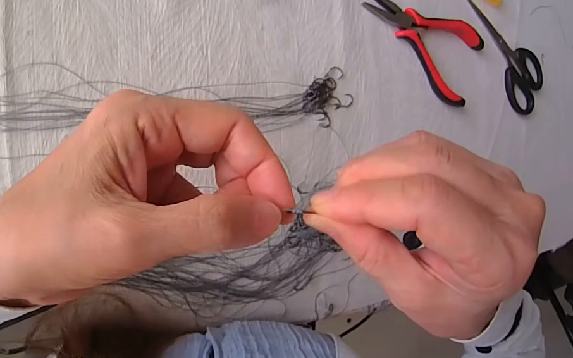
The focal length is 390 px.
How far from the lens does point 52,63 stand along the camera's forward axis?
0.202 m

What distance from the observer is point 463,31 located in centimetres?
29.0

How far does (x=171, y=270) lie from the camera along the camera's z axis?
25.5 centimetres

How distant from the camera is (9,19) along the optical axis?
18.5 centimetres

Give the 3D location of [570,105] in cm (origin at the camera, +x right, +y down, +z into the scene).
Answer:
(37.5, -8.5, 39.7)

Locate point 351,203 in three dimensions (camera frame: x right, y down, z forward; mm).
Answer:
(22, 8, 126)

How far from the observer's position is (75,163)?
109 millimetres

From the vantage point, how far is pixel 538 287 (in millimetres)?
943

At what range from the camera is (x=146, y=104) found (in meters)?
0.120

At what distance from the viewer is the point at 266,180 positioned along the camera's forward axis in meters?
0.137

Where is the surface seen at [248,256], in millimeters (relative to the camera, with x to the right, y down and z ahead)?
(-26, 55, 271)

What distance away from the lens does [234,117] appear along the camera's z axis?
0.135 meters
